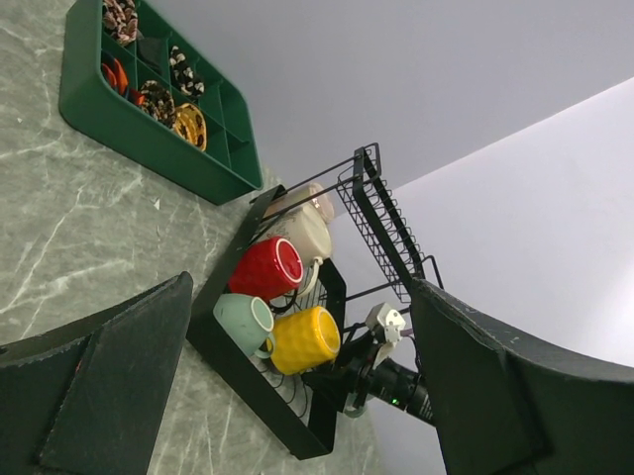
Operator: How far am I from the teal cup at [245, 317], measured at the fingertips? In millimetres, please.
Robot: 342 millimetres
